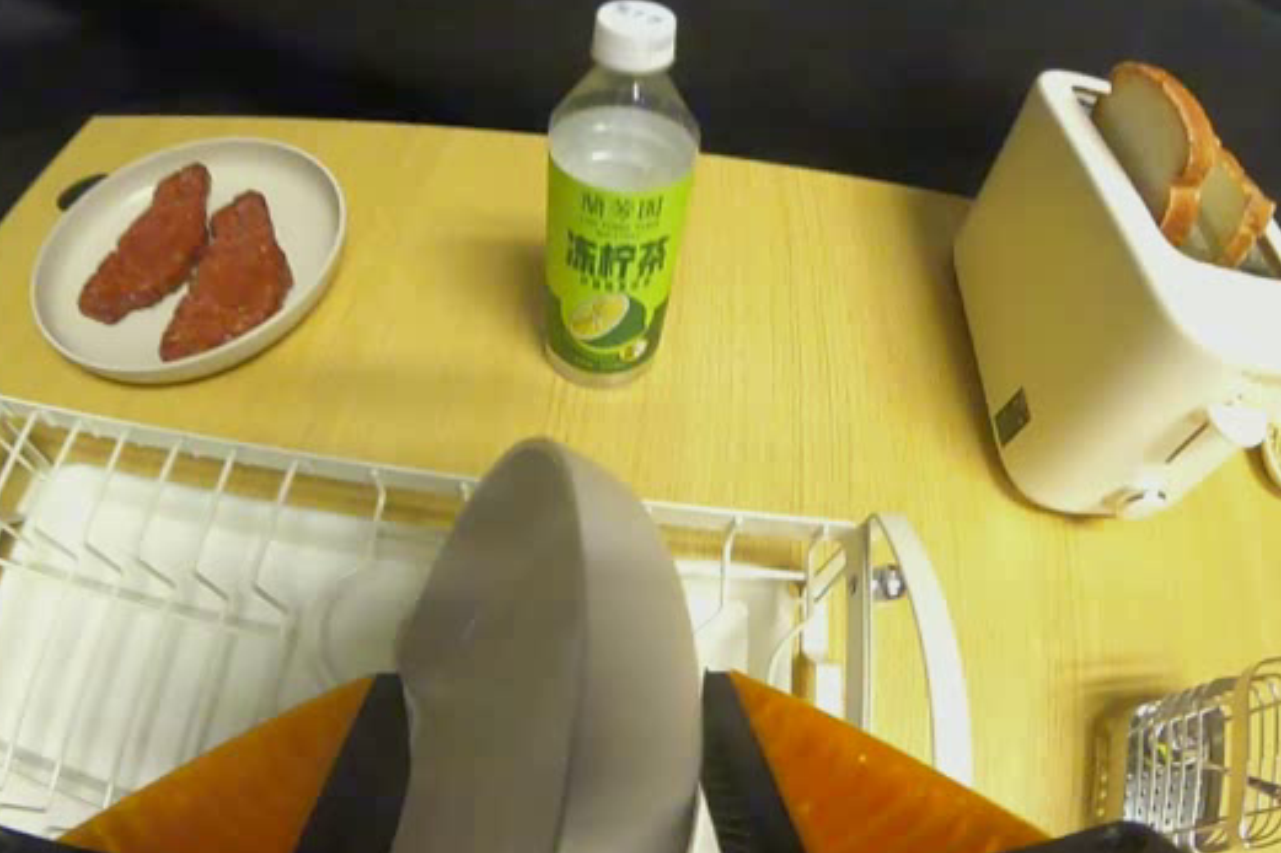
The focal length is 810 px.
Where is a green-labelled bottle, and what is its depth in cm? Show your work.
Location: (615, 197)
Edges: (545, 186), (693, 189)
Size in the image = sqrt((693 - 545)^2 + (189 - 186)^2) = 148 px
True size ≈ 5.7 cm
Distance from the camera = focal length * true size / size in the image = 810 * 5.7 / 148 = 31.2 cm
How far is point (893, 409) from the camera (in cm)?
38.9
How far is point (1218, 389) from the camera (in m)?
0.252
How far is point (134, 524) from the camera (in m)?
0.313
